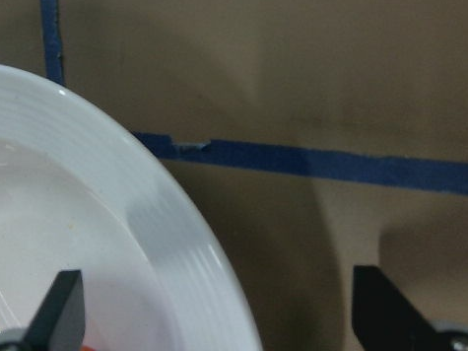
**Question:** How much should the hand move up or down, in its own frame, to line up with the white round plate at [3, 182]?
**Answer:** up by 23 mm

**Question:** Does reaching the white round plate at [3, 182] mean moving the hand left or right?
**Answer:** left

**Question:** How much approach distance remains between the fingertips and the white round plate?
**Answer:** 43 mm

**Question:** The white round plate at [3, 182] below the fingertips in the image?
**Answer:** no

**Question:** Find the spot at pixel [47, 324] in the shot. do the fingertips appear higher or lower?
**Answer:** higher

